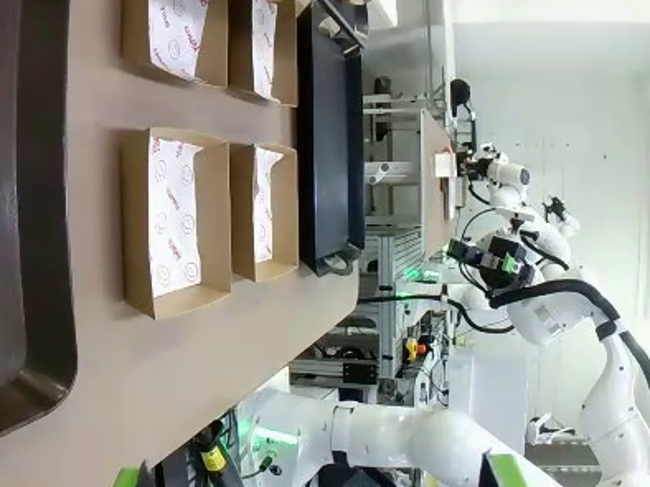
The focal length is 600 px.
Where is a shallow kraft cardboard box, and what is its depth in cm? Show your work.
Position in the image: (211, 160)
Edges: (174, 129), (178, 313)
Span in the image = sqrt((178 - 174)**2 + (313 - 129)**2) = 184 px
Physical span ~ 15.9 cm
Depth = focal length * physical span / span in the image = 600 * 15.9 / 184 = 51.8 cm
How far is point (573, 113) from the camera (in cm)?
429.0
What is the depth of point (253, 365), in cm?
67.7
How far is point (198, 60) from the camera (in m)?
0.531
